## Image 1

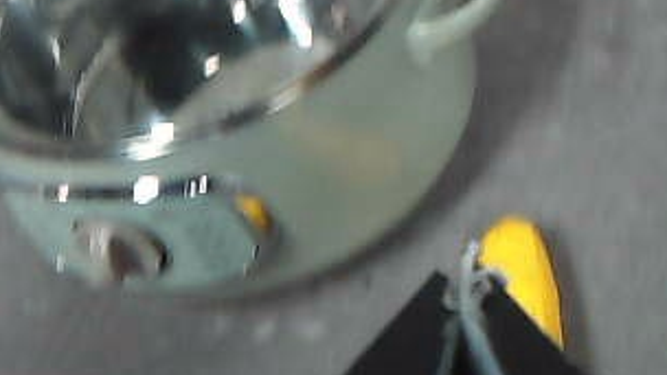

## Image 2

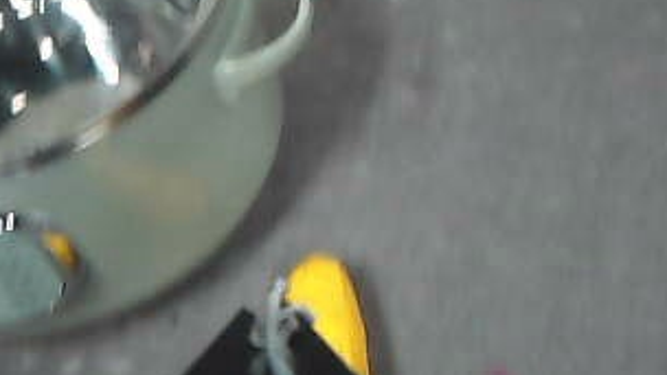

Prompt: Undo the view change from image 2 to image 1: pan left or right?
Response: right

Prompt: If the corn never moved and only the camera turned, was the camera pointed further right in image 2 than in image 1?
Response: yes

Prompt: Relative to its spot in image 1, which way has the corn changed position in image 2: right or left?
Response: left

